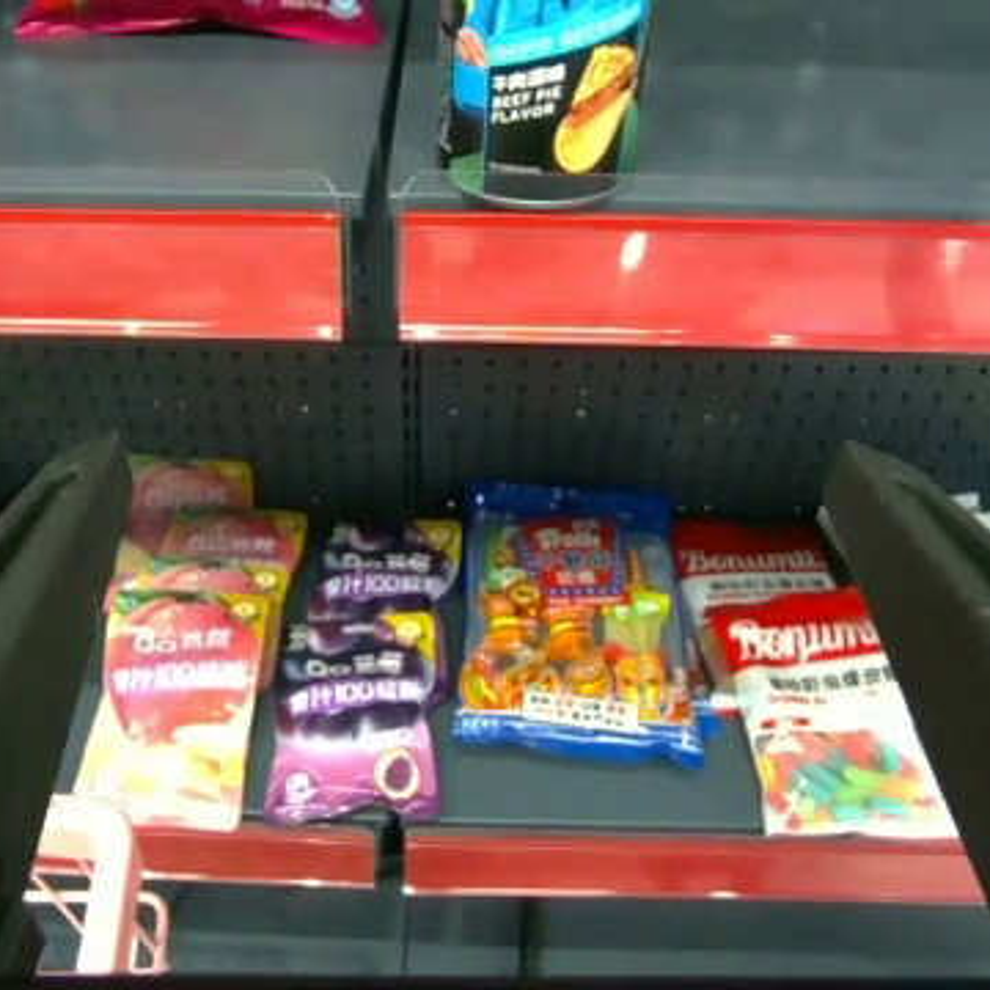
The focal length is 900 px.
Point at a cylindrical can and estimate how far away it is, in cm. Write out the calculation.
Pixel: (537, 56)
Edges: (441, 103), (636, 103)
Span in pixels = 636 - 441 = 195 px
True span ≈ 5.9 cm
Depth = focal length * true span / span in pixels = 900 * 5.9 / 195 = 27.2 cm
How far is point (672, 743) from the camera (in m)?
0.576
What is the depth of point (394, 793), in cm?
56.3
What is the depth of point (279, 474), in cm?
74.7
